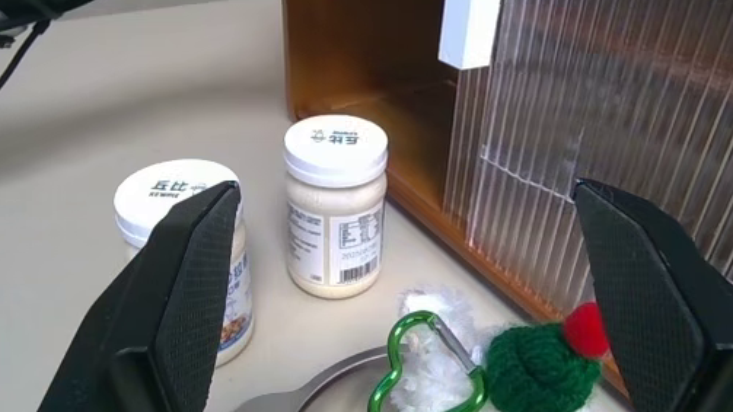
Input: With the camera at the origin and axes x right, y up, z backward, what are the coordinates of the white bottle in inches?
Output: (-0.6, 0.2, -11.7)
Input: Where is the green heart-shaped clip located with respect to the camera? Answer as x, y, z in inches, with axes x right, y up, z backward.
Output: (1.4, -3.1, -7.4)
